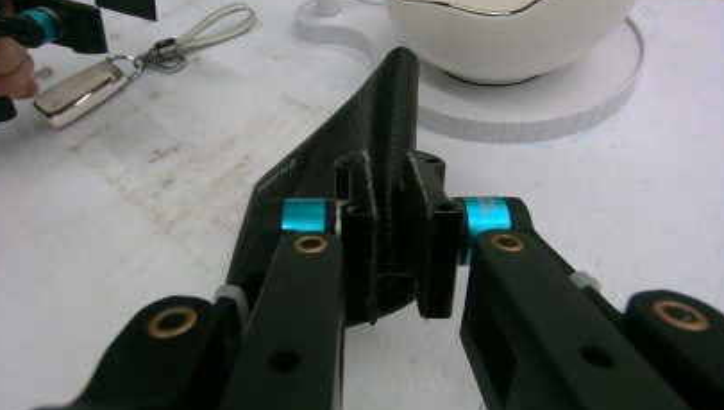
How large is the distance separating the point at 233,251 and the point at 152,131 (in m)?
0.138

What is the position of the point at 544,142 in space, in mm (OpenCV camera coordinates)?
(101, -35, 216)

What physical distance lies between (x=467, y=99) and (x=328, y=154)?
0.112 meters

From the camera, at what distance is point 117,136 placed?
0.901 feet

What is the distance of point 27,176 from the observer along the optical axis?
26.1 cm

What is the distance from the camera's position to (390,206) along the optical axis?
4.31 inches

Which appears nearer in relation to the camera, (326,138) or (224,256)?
(326,138)

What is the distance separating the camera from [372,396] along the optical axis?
14.7cm

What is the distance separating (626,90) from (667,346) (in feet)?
0.694

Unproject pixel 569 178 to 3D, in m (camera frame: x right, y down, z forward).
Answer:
(0.105, -0.014, 0.198)

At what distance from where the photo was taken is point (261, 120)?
0.858 ft

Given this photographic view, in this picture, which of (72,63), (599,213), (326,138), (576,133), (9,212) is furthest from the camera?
(72,63)

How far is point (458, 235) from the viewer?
87 mm

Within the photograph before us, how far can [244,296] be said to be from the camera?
7.1cm

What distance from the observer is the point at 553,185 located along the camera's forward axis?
197 mm

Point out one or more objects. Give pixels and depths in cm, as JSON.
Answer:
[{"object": "silver key fob", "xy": [79, 92], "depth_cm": 29.4}]

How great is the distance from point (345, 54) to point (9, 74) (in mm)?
225

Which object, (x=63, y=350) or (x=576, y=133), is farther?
(x=576, y=133)
